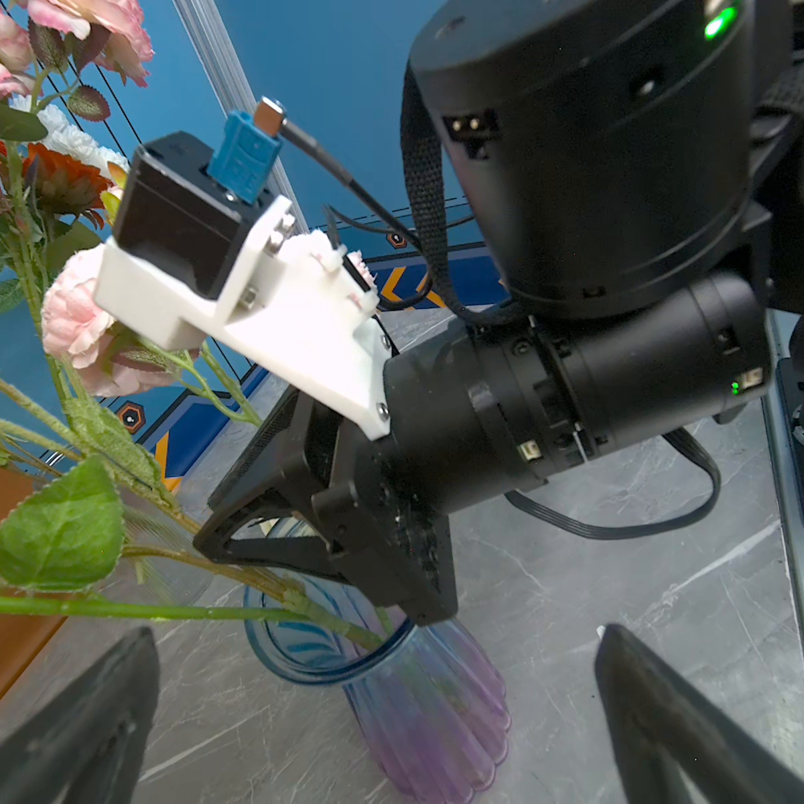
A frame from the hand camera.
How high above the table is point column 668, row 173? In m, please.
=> 0.362 meters.
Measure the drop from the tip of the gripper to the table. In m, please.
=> 0.309 meters.
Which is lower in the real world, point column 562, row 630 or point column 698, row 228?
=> Point column 562, row 630.
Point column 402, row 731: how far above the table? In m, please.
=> 0.113 meters.
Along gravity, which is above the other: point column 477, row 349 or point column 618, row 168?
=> Point column 618, row 168.
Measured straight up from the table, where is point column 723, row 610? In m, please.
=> 0.000 meters.
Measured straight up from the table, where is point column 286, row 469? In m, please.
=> 0.311 meters.
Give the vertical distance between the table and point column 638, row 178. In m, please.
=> 0.363 meters.
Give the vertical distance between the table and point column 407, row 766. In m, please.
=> 0.080 meters.
